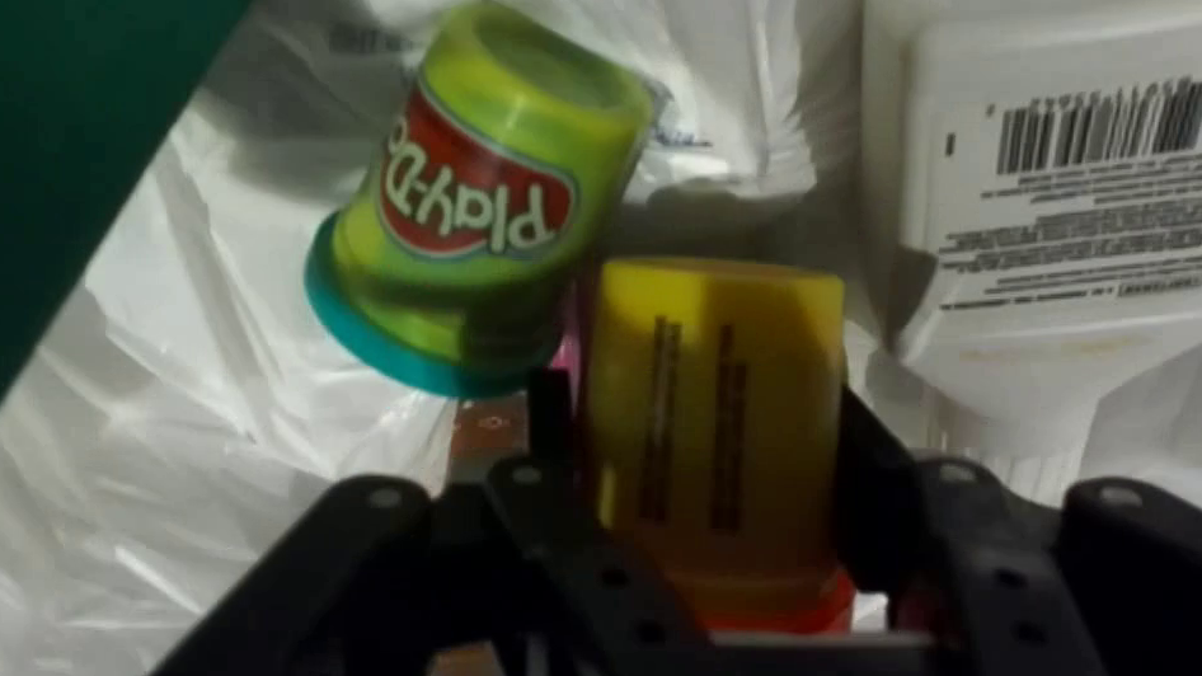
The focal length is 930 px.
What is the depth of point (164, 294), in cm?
22.1
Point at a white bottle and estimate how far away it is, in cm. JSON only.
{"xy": [1084, 181], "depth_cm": 14.3}
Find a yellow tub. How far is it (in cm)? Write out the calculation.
Position in the image: (715, 371)
Endpoints: (585, 445), (836, 445)
Apparent size = 836 - 585 = 251 px
Physical size ≈ 3.7 cm
Distance from the camera = focal length * physical size / apparent size = 930 * 3.7 / 251 = 13.7 cm
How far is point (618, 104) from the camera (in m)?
0.15
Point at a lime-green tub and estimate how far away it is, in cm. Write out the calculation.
Position in the image: (493, 193)
Endpoints: (391, 377), (567, 40)
Apparent size = sqrt((567 - 391)^2 + (377 - 40)^2) = 380 px
Physical size ≈ 6.4 cm
Distance from the camera = focal length * physical size / apparent size = 930 * 6.4 / 380 = 15.7 cm
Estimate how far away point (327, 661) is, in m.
0.09
